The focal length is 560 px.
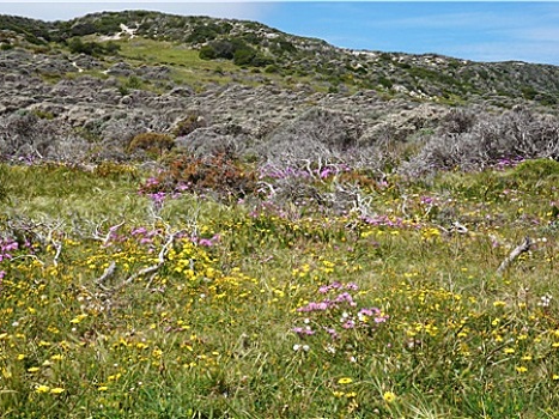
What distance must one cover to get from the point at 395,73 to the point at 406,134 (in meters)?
39.9

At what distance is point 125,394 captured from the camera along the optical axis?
121 inches

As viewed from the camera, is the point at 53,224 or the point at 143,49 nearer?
the point at 53,224

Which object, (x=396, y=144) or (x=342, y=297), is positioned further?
(x=396, y=144)

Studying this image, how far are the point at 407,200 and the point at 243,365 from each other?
229 inches

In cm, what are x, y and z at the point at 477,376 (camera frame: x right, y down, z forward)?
(118, 100, 344)

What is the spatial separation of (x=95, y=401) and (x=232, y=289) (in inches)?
74.2

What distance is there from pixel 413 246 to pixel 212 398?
3.76m

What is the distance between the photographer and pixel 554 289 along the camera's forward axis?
500 centimetres

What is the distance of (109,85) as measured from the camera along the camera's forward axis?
1321 inches

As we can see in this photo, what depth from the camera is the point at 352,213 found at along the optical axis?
771 cm

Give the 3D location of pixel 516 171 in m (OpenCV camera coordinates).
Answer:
(4.23, -0.68, 10.31)

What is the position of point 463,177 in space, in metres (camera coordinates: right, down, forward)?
(3.36, -0.58, 10.47)

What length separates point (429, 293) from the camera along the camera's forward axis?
181 inches

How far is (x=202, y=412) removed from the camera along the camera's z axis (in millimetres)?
3057

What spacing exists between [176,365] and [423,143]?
497 inches

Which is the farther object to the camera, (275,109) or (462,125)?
(275,109)

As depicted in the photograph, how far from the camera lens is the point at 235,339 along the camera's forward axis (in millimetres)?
3949

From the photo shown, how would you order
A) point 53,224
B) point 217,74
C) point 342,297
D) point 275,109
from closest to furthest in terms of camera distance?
1. point 342,297
2. point 53,224
3. point 275,109
4. point 217,74

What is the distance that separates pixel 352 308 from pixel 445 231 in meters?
3.06

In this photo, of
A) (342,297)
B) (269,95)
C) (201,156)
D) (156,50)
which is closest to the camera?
(342,297)

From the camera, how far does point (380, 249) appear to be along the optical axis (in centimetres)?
630

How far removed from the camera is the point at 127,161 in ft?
47.5
